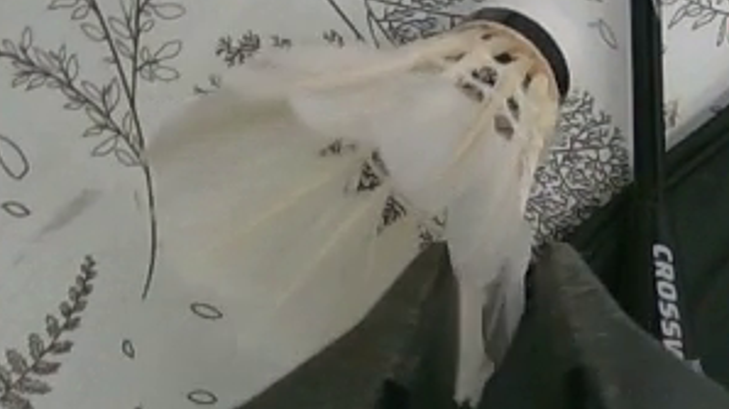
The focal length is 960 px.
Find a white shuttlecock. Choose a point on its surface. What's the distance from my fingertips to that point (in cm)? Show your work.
Where the fingertips would meet: at (489, 272), depth: about 14.9 cm
White shuttlecock: at (304, 175), depth: about 17.5 cm
Ahead = object depth - fingertip depth = 17.5 - 14.9 = 2.6 cm
Right of the fingertips: about -3.4 cm
Down from the fingertips: about -1.4 cm
Straight-line distance = sqrt(ahead^2 + right^2 + down^2) = sqrt(2.6^2 + (-3.4)^2 + (-1.4)^2) = 4.5 cm
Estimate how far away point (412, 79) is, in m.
0.162
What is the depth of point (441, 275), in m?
0.138
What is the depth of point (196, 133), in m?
0.177
